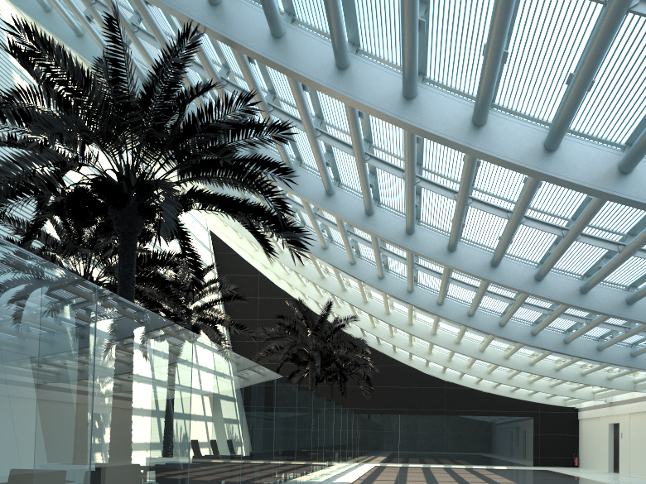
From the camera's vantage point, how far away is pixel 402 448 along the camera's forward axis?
36.9 meters

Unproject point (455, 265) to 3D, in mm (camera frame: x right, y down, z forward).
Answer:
(2786, 474, 15296)

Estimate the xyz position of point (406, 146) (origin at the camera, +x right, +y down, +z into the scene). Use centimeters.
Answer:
(125, -139, 1126)

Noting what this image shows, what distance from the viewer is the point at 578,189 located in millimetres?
9349

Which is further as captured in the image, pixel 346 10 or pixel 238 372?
pixel 238 372

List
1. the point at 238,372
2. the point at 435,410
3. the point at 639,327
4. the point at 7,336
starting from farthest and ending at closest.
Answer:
the point at 435,410, the point at 639,327, the point at 238,372, the point at 7,336

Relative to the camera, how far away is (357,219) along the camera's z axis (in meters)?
15.8

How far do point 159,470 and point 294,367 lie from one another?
1279 inches

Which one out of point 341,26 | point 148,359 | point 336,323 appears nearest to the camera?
point 148,359

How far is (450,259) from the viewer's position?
1534cm

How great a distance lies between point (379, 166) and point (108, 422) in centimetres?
757

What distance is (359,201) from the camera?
1591 centimetres

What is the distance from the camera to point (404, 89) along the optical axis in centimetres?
962

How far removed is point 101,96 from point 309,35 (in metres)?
2.82

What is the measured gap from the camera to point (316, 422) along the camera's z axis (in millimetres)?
20876

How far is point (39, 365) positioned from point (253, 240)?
23.4 m

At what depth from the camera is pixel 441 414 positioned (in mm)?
38367

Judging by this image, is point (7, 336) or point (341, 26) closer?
point (7, 336)

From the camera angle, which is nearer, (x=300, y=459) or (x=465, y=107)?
(x=465, y=107)

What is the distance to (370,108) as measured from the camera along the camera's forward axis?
9849 millimetres

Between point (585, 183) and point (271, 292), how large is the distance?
3291 centimetres

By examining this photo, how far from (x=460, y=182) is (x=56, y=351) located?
7552mm

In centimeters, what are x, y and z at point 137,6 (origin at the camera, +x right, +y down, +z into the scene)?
(-285, -353, 1237)
